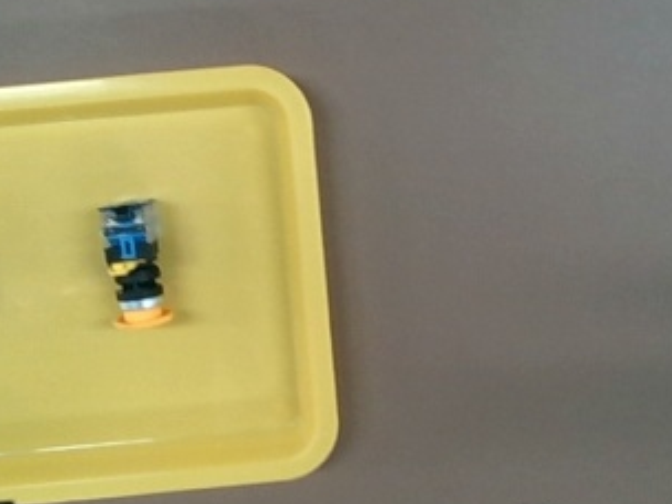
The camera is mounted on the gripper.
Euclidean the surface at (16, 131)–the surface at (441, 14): 28.0 cm
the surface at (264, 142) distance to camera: 54.7 cm
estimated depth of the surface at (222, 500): 58.7 cm
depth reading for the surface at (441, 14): 53.8 cm
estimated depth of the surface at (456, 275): 56.7 cm
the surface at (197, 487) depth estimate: 56.2 cm
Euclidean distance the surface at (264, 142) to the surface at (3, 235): 17.9 cm
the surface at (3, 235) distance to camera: 55.1 cm
